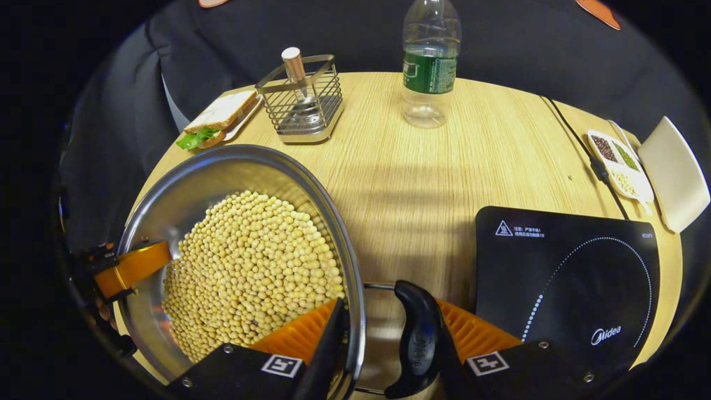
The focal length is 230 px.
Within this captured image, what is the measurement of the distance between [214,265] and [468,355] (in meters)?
0.231

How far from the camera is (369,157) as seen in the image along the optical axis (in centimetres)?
26.2

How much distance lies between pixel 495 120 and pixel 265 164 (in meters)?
0.326

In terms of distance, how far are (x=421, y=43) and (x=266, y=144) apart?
0.253 meters

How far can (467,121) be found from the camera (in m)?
0.282

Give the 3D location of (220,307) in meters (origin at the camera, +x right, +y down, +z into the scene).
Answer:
(-0.137, 0.116, 0.167)

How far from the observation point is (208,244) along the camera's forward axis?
20.1 cm

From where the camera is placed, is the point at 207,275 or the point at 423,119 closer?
the point at 207,275

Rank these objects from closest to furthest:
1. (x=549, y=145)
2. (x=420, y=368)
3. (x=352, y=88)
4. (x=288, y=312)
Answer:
(x=420, y=368) < (x=288, y=312) < (x=549, y=145) < (x=352, y=88)

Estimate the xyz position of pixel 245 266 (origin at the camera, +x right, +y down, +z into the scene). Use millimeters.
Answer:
(-106, 69, 186)

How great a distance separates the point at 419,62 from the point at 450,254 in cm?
23.3

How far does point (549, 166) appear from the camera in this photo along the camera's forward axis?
215mm

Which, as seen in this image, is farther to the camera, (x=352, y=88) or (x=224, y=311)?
(x=352, y=88)

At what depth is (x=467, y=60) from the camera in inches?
12.81

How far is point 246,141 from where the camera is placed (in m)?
0.314

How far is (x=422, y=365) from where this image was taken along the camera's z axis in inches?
3.07

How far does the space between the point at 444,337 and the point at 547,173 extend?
0.268m

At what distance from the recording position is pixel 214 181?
197 millimetres

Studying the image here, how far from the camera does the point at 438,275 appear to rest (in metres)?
0.170

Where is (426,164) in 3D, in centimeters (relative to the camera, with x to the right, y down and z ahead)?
(7.9, -4.7, 24.3)

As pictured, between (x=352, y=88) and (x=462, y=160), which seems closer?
(x=462, y=160)

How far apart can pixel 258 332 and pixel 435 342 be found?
0.147 meters

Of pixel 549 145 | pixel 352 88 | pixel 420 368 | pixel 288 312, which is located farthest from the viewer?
pixel 352 88
